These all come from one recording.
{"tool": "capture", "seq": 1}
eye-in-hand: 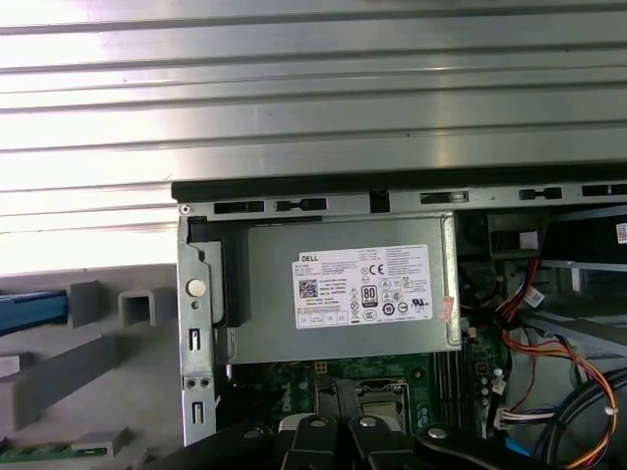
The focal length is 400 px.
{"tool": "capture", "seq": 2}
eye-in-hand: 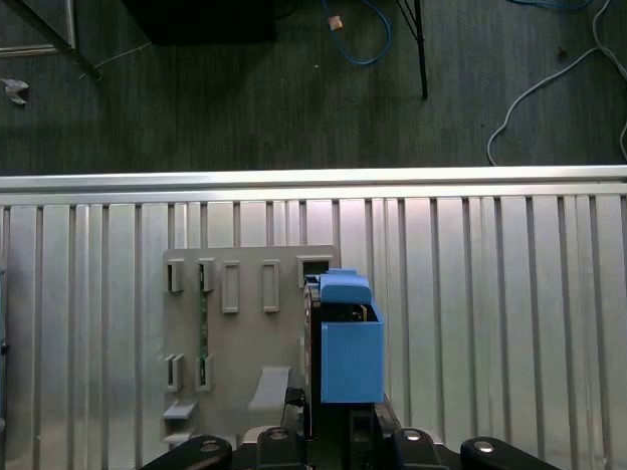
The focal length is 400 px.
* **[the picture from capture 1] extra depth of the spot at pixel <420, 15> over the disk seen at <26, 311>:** 110 mm.
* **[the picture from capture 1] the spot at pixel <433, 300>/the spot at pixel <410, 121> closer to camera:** The spot at pixel <433, 300>.
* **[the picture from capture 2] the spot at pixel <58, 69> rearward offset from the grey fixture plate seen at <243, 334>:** 872 mm.
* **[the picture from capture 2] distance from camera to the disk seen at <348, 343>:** 118 mm.
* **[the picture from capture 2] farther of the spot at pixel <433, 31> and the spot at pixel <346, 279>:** The spot at pixel <433, 31>.
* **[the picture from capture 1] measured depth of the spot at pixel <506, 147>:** 391 mm.
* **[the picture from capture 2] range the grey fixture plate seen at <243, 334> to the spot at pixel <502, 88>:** 1326 mm.
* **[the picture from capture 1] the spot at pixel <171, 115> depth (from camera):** 385 mm.
